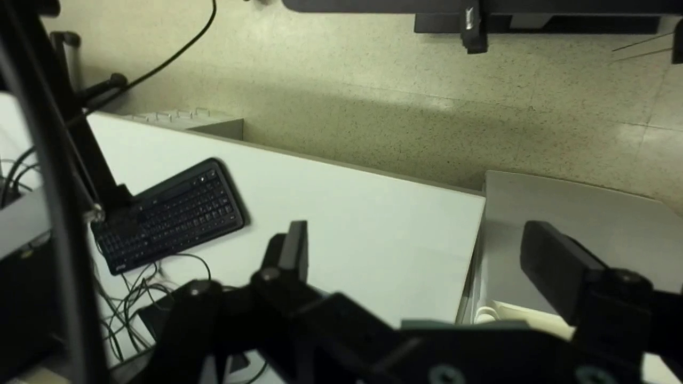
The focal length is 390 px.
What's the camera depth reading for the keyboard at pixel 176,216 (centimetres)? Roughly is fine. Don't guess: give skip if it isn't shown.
90 cm.

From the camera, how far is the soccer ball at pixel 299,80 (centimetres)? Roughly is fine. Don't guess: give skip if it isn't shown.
skip

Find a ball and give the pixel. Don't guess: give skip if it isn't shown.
skip

